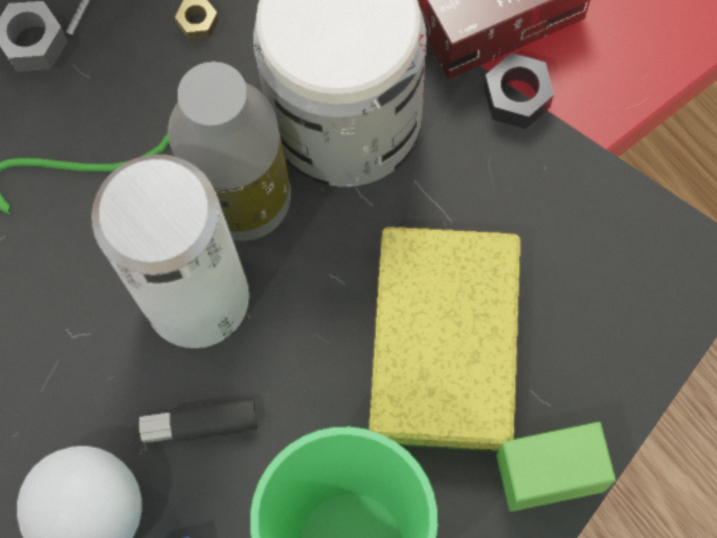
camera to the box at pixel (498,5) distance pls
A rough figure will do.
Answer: 68 cm or so.
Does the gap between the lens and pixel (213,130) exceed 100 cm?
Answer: No
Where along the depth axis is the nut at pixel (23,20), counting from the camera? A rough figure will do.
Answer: Estimated at 73 cm.
